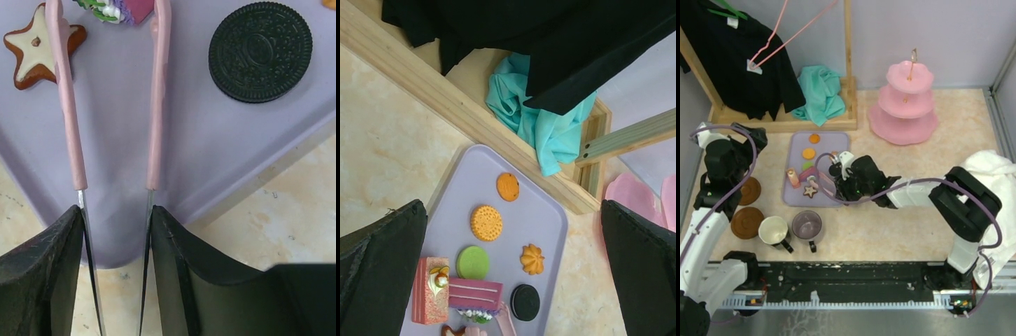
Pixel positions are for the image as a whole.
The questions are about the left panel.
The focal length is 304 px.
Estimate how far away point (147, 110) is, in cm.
16.3
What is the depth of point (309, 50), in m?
0.14
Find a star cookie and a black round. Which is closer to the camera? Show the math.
Star cookie: at (40, 46), depth ≈ 16.8 cm
Black round: at (260, 51), depth ≈ 14.1 cm
Comparison: 14.1 < 16.8
Answer: black round
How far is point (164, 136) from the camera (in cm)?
16.1
